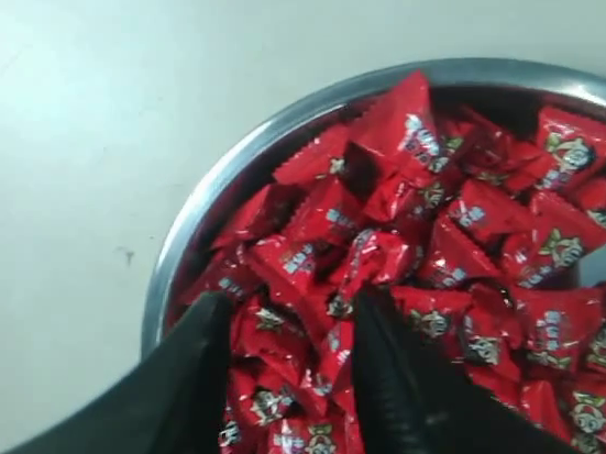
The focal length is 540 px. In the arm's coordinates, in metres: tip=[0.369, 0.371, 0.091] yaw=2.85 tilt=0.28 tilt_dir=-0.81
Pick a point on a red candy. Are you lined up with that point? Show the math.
Red candy: pixel (562, 321)
Going straight down, the gripper lands at: (342, 228)
Error right in the image ≈ 0.079 m
Error up in the image ≈ -0.031 m
Image right, in the arm's axes = (cos(yaw), sin(yaw)) = (cos(2.85), sin(2.85)) = (-0.958, 0.287)
Image up, in the arm's axes = (-sin(yaw), cos(yaw)) = (-0.287, -0.958)
Move = error right · image right + error up · image up = 0.079 · (-0.958, 0.287) + (-0.031) · (-0.287, -0.958) = (-0.067, 0.052) m
Target = tip + move = (0.369, 0.371) + (-0.067, 0.052) = (0.302, 0.423) m
Distance to move = √((-0.067)² + 0.052²) = 0.085 m
Lined up (within 0.02 m)? 0.085 ≥ 0.02, so no
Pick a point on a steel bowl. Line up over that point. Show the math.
Steel bowl: pixel (508, 88)
Going straight down, the gripper lands at: (342, 228)
Error right in the image ≈ 0.049 m
Error up in the image ≈ 0.051 m
Image right, in the arm's axes = (cos(yaw), sin(yaw)) = (cos(2.85), sin(2.85)) = (-0.958, 0.287)
Image up, in the arm's axes = (-sin(yaw), cos(yaw)) = (-0.287, -0.958)
Move = error right · image right + error up · image up = 0.049 · (-0.958, 0.287) + 0.051 · (-0.287, -0.958) = (-0.062, -0.035) m
Target = tip + move = (0.369, 0.371) + (-0.062, -0.035) = (0.307, 0.336) m
Distance to move = √((-0.062)² + (-0.035)²) = 0.071 m
Lined up already (within 0.02 m)? 0.071 ≥ 0.02, so no
